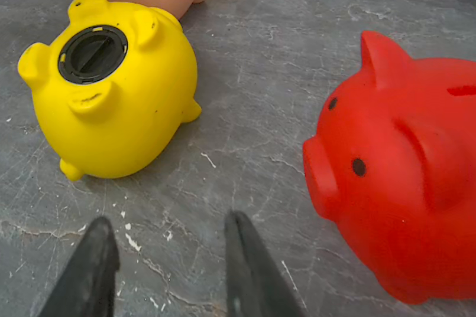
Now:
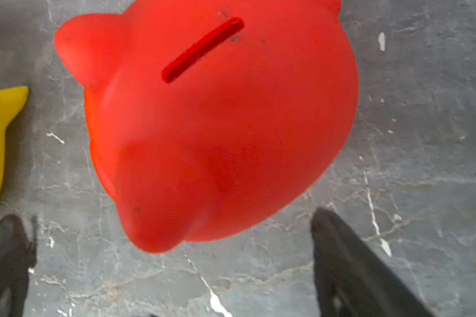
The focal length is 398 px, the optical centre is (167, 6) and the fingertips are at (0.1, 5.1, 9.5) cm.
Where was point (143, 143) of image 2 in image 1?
[418, 124]
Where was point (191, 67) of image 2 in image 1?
out of view
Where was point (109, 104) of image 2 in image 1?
[384, 90]
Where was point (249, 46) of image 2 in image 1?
out of view
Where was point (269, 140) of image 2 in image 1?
out of view
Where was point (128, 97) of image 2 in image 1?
[405, 92]
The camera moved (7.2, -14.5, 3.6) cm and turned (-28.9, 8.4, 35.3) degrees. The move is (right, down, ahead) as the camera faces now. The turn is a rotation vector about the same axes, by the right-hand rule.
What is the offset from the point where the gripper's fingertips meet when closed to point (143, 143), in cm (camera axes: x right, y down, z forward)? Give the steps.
In image 1: (418, 124)
Lens distortion: small
Without the rotation = (418, 124) rotated by (28.9, -8.4, -35.3) degrees = (320, -220)
Shift in y = -220 − 143 = -363 px
Pixels from centre = -220 − 6 = -226 px
Depth = (focal length × move down − pixels from centre × move ahead) / shift = (398 × (-14.5) − (-226) × 3.6) / (-363) = (-5771 − (-813.6)) / (-363) = -4957.4 / (-363) = 13.7 cm
Right of the camera ≈ -0.8 cm
Down from the camera ≈ 4.4 cm
Offset = (right, down, depth) − fingertips = (-0.8, 4.4, 13.7) − (0.1, 5.1, 9.5) = (-0.9, -0.7, 4.2) cm
Is that point where the fingertips would close? no
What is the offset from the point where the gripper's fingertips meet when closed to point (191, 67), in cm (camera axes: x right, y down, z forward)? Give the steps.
In image 1: out of view, so can't triangulate
Depth by eye ≈ 13.3 cm
Right of the camera = (x − centre x) × depth / focal length = (191 − 167) × 13.3 / 398 = 0.8 cm
Down from the camera = (y − centre y) × depth / focal length = (67 − 6) × 13.3 / 398 = 2.0 cm
Offset = (right, down, depth) − fingertips = (0.8, 2.0, 13.3) − (0.1, 5.1, 9.5) = (0.7, -3.1, 3.8) cm
Is that point where the fingertips would close? no
